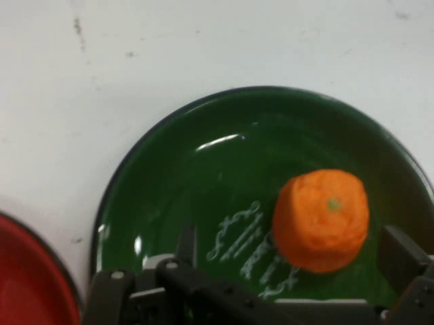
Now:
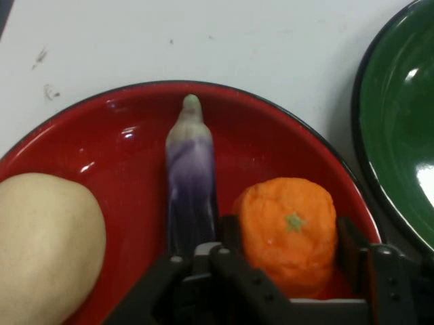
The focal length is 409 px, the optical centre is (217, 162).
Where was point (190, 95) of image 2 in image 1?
out of view
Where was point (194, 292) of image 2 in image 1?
moved
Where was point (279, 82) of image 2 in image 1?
[60, 187]
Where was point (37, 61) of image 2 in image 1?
out of view
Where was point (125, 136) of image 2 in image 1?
out of view
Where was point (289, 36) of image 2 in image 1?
[77, 140]
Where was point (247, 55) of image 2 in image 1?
[36, 159]
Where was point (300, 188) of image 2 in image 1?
moved
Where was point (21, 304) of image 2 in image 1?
out of view
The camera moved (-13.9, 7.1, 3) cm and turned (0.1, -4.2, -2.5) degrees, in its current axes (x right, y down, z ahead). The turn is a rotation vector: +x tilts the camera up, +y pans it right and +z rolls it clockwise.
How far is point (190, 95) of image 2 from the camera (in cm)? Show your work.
Same point in image 1: out of view, so can't triangulate
Depth by eye ≈ 25.2 cm
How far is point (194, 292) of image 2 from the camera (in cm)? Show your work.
Same point in image 1: it moved, so can't triangulate
Depth by eye ≈ 12.7 cm
